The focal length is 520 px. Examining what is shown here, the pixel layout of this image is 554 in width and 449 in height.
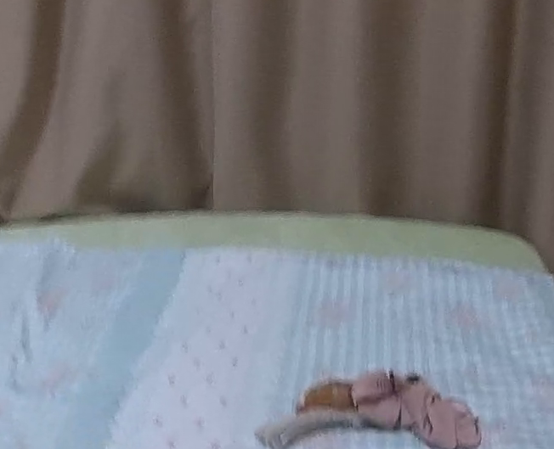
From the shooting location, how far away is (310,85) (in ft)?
2.504

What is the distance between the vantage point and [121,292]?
638 mm

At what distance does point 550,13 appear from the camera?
0.637 m

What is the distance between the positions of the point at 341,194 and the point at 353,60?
8.17 inches

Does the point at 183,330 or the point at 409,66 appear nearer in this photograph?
the point at 183,330

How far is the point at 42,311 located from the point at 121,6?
44.5 centimetres

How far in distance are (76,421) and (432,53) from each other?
0.650 meters

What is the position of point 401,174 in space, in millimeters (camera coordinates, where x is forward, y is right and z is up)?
(801, 190, 81)

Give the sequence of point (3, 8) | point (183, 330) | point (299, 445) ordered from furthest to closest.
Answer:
point (3, 8) → point (183, 330) → point (299, 445)

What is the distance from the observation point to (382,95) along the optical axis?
29.12 inches

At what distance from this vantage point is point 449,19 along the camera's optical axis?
67.5 cm

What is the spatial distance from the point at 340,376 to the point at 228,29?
1.674 feet

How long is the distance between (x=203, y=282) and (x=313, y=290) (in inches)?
5.43

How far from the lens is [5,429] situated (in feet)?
1.515

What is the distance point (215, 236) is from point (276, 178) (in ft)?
0.494

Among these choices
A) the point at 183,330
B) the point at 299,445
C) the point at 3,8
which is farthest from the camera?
the point at 3,8

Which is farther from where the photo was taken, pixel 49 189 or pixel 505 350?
pixel 49 189

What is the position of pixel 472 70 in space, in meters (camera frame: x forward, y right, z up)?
(0.682, 0.260, 0.230)

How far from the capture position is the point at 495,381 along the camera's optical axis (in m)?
0.464

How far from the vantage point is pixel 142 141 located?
0.799 metres

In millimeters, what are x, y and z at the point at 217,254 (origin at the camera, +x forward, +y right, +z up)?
(696, -79, -38)

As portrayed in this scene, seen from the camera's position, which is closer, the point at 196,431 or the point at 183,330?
the point at 196,431

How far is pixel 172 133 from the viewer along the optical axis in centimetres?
80.4
